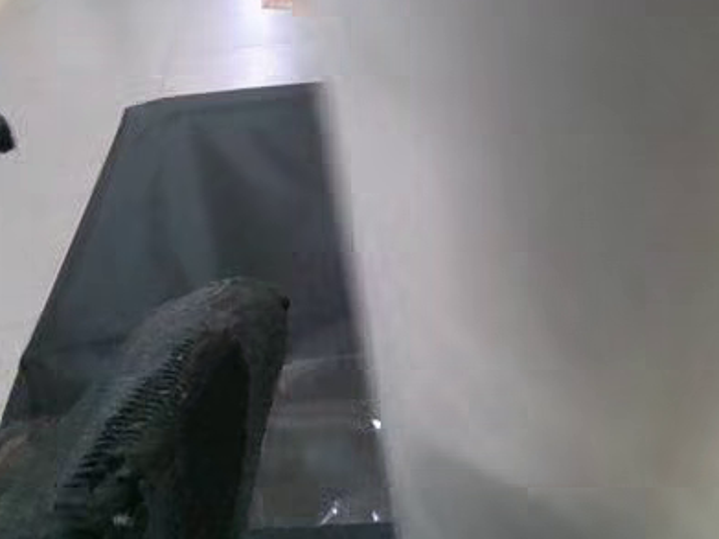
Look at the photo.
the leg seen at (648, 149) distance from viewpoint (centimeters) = 4.3
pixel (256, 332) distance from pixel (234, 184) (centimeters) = 29.8
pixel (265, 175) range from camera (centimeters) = 37.6
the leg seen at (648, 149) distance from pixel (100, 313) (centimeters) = 30.4
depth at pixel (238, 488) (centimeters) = 7.9
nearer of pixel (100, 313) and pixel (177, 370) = pixel (177, 370)
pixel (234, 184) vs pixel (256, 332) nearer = pixel (256, 332)
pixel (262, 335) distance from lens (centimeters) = 8.6
